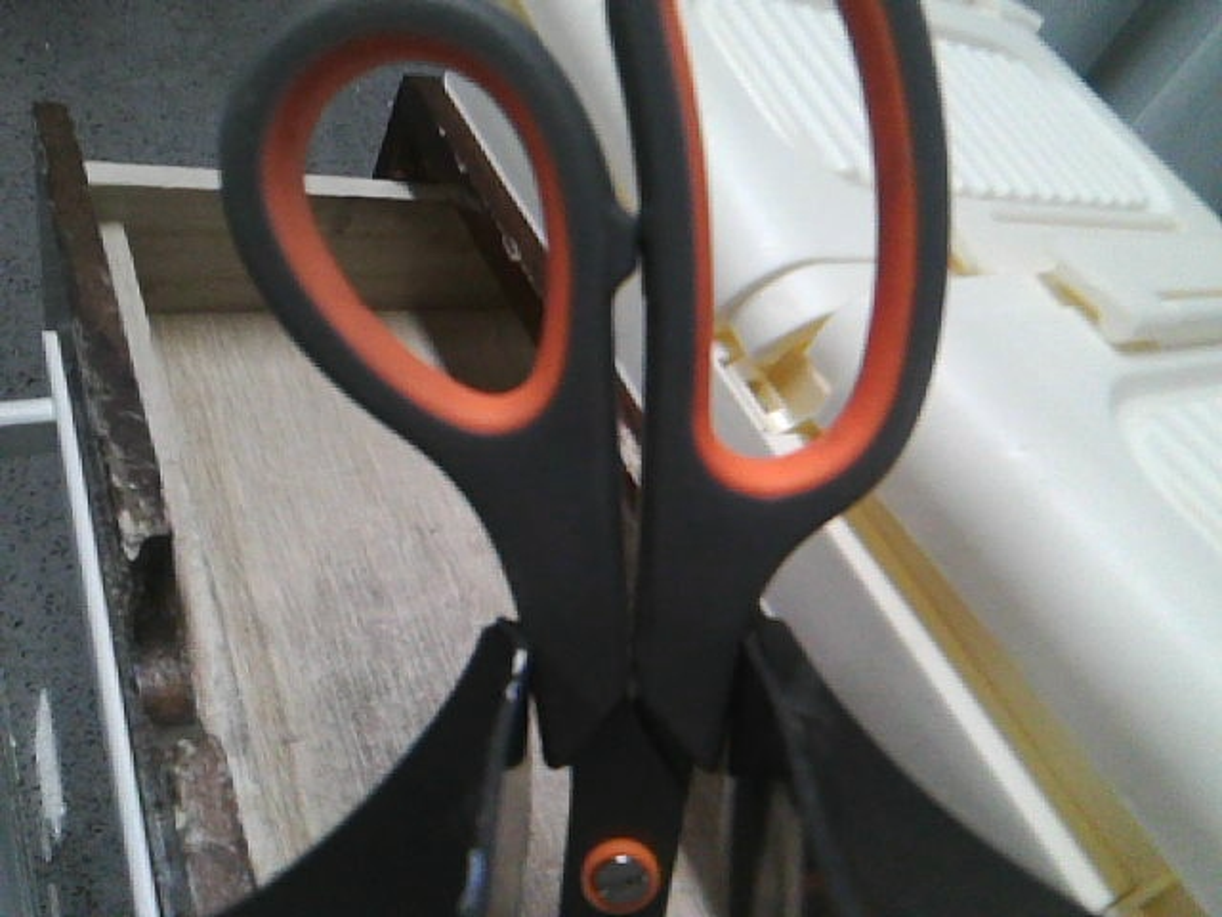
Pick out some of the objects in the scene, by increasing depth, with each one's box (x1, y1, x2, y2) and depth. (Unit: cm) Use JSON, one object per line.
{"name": "white plastic case", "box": [516, 0, 1222, 913], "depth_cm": 15.3}
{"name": "metal rod", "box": [42, 332, 160, 917], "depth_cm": 17.2}
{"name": "metal rod", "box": [0, 397, 55, 458], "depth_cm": 21.5}
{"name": "wooden box", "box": [38, 107, 567, 915], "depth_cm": 25.3}

